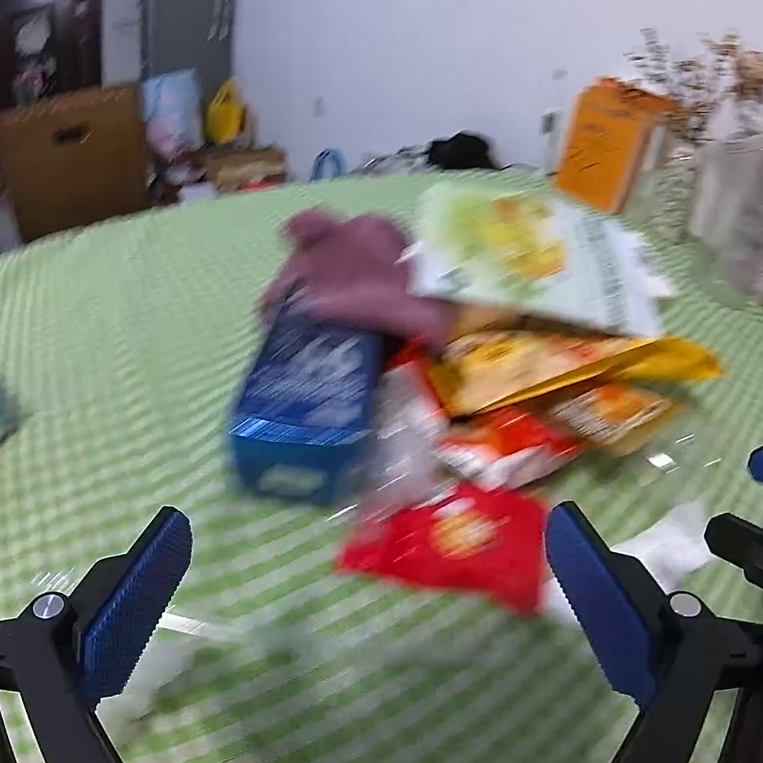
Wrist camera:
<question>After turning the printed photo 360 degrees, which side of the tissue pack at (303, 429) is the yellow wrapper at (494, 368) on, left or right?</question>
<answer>right</answer>
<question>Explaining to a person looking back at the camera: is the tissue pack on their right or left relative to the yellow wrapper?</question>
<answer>right</answer>
